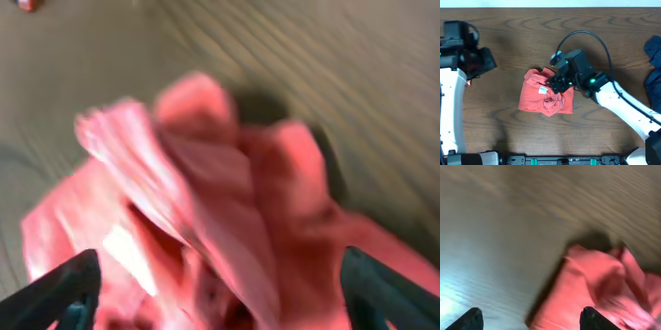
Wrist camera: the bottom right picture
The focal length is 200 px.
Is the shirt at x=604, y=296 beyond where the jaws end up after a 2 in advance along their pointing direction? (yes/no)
yes
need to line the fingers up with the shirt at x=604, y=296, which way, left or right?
right
